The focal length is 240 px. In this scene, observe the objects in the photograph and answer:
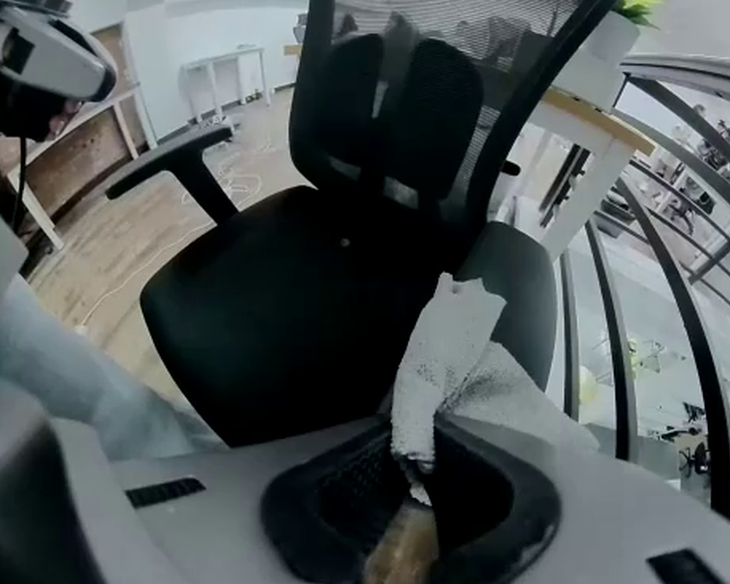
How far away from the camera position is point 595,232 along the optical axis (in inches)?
20.41

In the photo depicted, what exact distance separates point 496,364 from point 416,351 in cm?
4.3

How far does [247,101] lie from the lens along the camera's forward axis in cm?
285.1

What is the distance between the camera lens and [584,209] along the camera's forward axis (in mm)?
361

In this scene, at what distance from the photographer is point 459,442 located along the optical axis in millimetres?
72

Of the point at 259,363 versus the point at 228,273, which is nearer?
the point at 259,363

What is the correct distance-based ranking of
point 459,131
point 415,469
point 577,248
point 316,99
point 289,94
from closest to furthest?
point 415,469 < point 459,131 < point 316,99 < point 577,248 < point 289,94

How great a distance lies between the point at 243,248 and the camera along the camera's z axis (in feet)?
1.448

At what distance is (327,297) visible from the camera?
38.1cm

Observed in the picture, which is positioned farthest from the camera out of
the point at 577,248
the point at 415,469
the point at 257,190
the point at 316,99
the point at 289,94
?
the point at 289,94

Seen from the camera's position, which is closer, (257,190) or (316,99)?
(316,99)

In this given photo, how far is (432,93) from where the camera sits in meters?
0.276

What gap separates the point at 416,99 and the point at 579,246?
1.178 meters

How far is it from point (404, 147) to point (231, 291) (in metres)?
0.360

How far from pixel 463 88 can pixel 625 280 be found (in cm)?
138.2

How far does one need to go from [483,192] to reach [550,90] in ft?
0.775

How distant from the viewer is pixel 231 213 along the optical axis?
513mm

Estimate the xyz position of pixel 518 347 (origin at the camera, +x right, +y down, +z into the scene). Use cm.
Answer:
(9.5, 3.5, 12.7)

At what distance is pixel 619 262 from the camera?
84.9cm

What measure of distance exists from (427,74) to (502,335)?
0.366 metres

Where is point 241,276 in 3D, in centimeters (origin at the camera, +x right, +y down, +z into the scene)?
(-21.1, -2.6, 40.3)

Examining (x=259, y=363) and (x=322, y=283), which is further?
(x=322, y=283)

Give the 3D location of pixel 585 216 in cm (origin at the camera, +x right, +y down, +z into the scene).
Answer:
(46.6, -17.2, 36.7)
